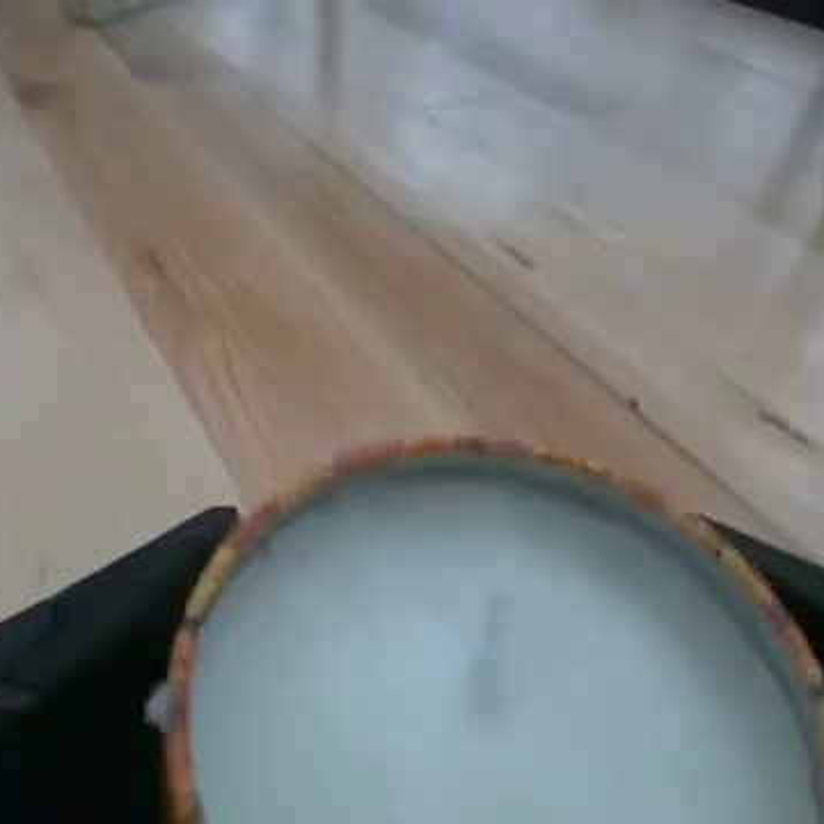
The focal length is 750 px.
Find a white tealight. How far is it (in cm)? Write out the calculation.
Position in the image: (490, 660)
Opposite edges: (200, 642), (770, 642)
Size in the image = 770 - 200 = 570 px
Actual size ≈ 5.7 cm
Depth = focal length × actual size / size in the image = 750 × 5.7 / 570 = 7.5 cm
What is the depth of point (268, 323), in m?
0.163
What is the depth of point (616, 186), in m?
0.230
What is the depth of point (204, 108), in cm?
25.6
